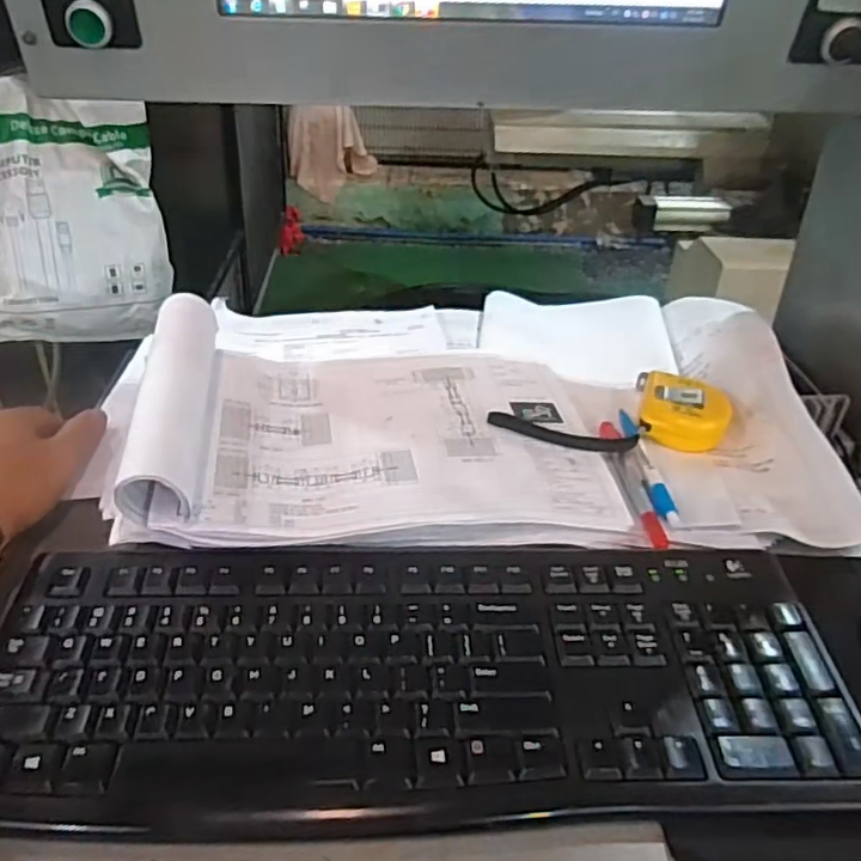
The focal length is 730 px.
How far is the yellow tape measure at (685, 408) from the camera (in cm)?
55.5
